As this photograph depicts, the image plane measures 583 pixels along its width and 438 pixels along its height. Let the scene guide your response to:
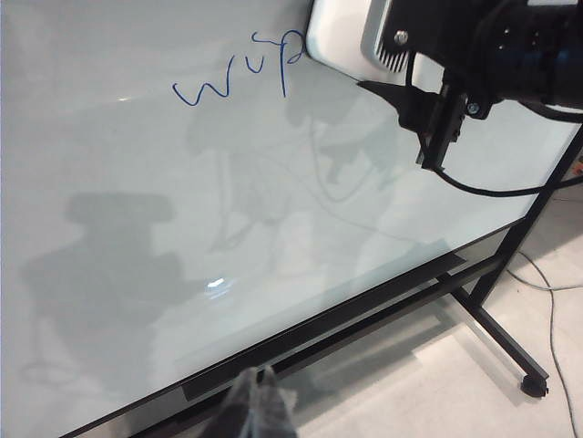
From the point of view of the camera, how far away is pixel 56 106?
0.969ft

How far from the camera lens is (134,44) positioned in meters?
0.30

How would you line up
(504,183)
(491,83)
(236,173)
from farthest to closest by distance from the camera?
(504,183), (236,173), (491,83)

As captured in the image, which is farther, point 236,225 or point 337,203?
point 337,203

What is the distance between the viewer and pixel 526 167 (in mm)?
788

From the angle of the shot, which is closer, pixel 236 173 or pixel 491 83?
pixel 491 83

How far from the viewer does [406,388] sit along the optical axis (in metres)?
1.19

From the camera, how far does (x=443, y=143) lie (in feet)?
0.99

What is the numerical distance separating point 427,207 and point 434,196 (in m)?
0.02

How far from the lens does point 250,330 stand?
60.5 cm

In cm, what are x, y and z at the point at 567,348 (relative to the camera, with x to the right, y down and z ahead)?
(85.9, 41.0, 133.0)

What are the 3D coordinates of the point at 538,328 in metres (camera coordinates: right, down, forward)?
(0.791, 0.356, 1.373)

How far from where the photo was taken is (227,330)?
57.2 centimetres

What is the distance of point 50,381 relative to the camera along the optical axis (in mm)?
446

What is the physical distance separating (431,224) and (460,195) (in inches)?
2.73

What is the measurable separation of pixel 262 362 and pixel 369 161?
332mm

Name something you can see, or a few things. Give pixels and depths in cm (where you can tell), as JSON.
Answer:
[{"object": "writing", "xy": [238, 74], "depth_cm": 35.4}, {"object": "caster", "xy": [533, 384], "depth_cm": 119.9}, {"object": "cable", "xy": [552, 314]}]

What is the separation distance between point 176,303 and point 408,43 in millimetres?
374
